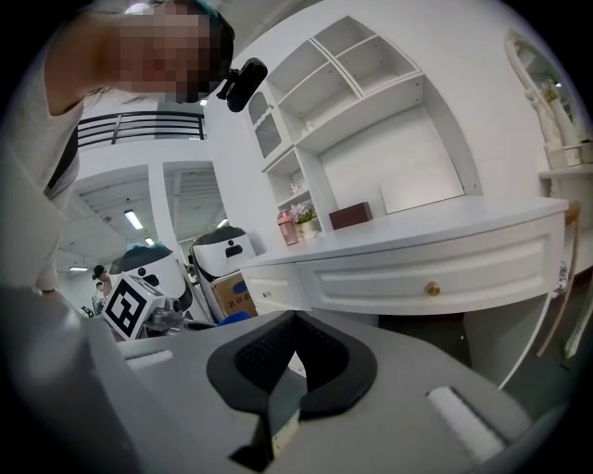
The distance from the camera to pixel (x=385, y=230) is 30cm.
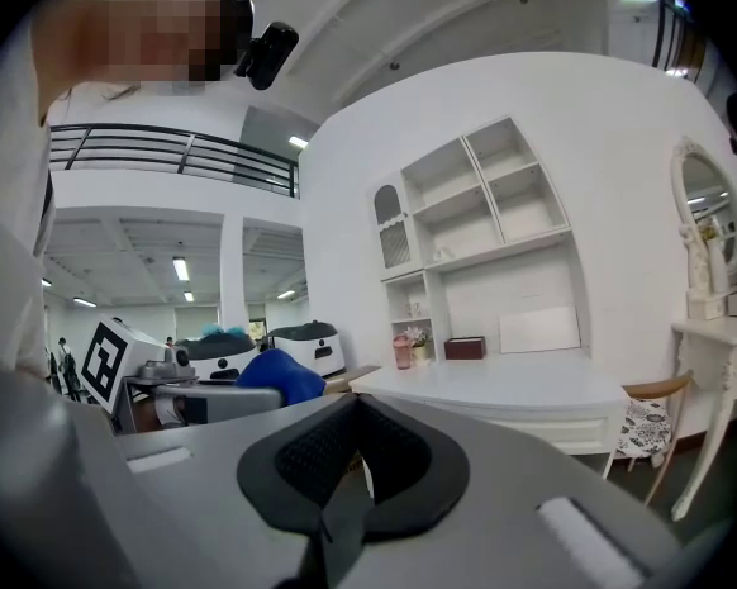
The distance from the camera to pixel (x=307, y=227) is 230cm.
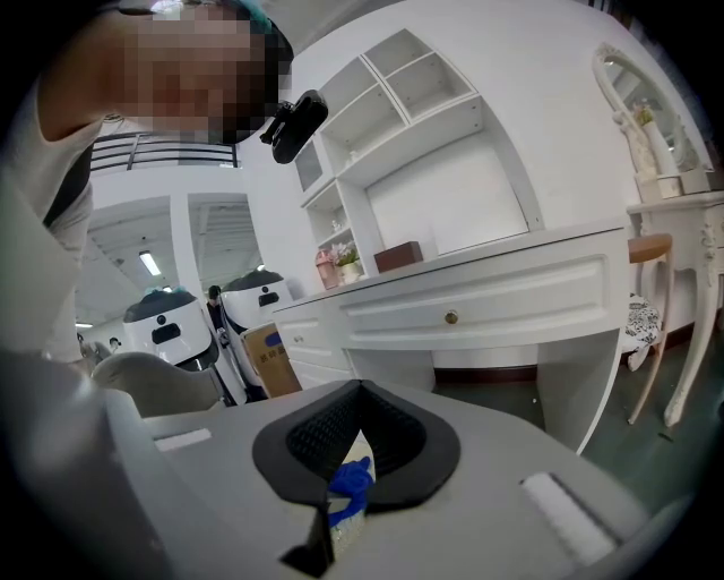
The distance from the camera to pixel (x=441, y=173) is 68cm.
